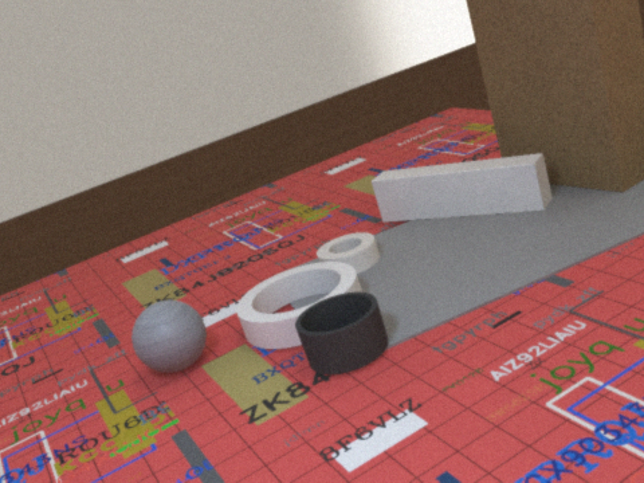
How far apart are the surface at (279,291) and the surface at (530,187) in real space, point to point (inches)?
10
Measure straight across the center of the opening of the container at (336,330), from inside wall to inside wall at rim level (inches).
2
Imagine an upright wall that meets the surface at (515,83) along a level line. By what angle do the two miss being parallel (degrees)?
0
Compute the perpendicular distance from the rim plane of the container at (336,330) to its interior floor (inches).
1
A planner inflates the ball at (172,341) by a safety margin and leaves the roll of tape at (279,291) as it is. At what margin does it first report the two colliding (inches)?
1
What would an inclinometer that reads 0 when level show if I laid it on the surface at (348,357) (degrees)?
89
